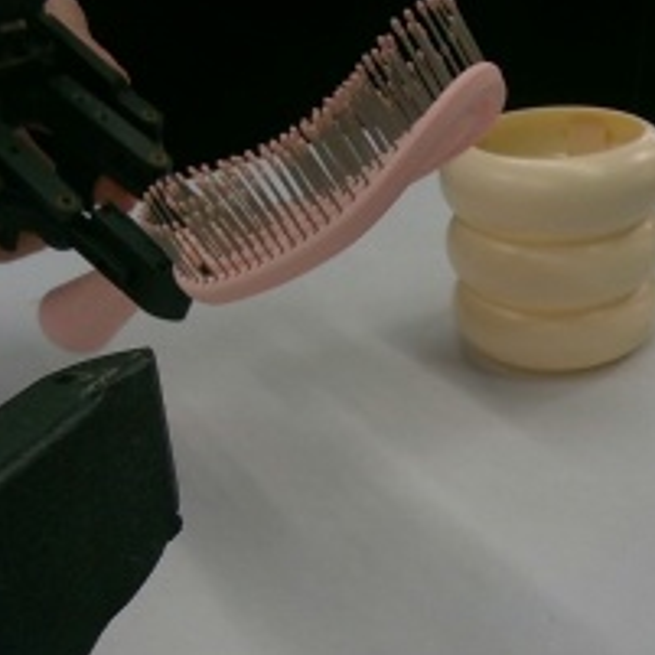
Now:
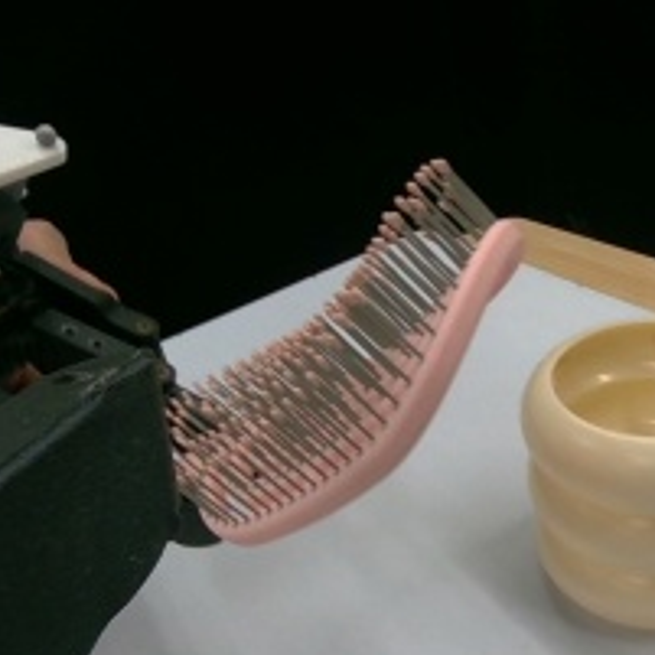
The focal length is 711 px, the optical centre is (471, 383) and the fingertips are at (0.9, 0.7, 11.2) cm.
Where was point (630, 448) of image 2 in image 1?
[534, 173]
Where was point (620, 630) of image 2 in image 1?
[524, 374]
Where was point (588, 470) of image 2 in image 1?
[499, 198]
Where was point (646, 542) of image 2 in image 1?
[547, 271]
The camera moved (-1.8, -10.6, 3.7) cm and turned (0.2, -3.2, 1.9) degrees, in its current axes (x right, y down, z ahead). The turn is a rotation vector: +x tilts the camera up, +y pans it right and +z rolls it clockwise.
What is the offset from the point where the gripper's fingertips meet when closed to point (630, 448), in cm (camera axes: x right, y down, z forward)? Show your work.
In image 1: (534, 173)
Lens distortion: small
Without the rotation = (534, 173) rotated by (-0.2, 3.2, -1.9) degrees = (567, 172)
Shift in y = 172 - 448 = -276 px
Pixels from centre = 172 - 383 = -211 px
Depth = (focal length * move down - pixels from centre * move ahead) / shift = (711 * (-10.6) - (-211) * 3.7) / (-276) = (-7536.6 - (-780.7)) / (-276) = -6755.9 / (-276) = 24.5 cm
Right of the camera = (x - centre x) * depth / focal length = (630 - 471) * 24.5 / 711 = 5.5 cm
Down from the camera = (y - centre y) * depth / focal length = (448 - 383) * 24.5 / 711 = 2.2 cm
From the fingertips = (right, down, depth) - fingertips = (5.5, 2.2, 24.5) - (0.9, 0.7, 11.2) = (4.6, 1.5, 13.3) cm
Between the fingers? no
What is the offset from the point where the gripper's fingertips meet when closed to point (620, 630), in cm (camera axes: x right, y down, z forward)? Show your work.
In image 1: (524, 374)
Lens distortion: small
Without the rotation = (524, 374) rotated by (-0.2, 3.2, -1.9) degrees = (564, 374)
Shift in y = 374 - 630 = -256 px
Pixels from centre = 374 - 383 = -9 px
Depth = (focal length * move down - pixels from centre * move ahead) / shift = (711 * (-10.6) - (-9) * 3.7) / (-256) = (-7536.6 - (-33.3)) / (-256) = -7503.3 / (-256) = 29.3 cm
Right of the camera = (x - centre x) * depth / focal length = (620 - 471) * 29.3 / 711 = 6.1 cm
Down from the camera = (y - centre y) * depth / focal length = (630 - 383) * 29.3 / 711 = 10.2 cm
From the fingertips = (right, down, depth) - fingertips = (6.1, 10.2, 29.3) - (0.9, 0.7, 11.2) = (5.2, 9.5, 18.1) cm
Between the fingers? no
